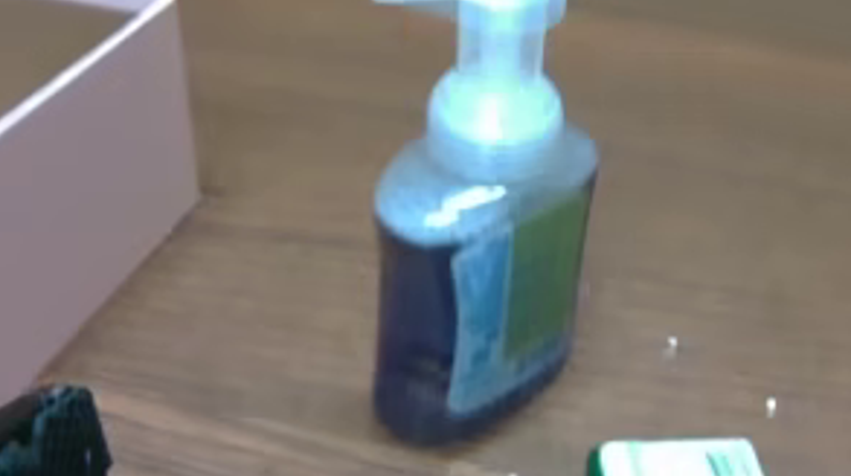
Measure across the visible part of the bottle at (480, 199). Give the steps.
Actual size ~ 7.1 cm
Endpoints: (376, 201), (591, 198)
Apparent size = sqrt((591 - 376)**2 + (201 - 198)**2) = 215 px
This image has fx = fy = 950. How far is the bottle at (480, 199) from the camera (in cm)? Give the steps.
Distance from the camera = focal length * actual size / apparent size = 950 * 7.1 / 215 = 31.4 cm
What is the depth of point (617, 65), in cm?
58.3
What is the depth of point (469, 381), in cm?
31.6
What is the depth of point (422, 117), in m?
0.509
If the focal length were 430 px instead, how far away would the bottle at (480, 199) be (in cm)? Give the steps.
Distance from the camera = focal length * actual size / apparent size = 430 * 7.1 / 215 = 14.2 cm
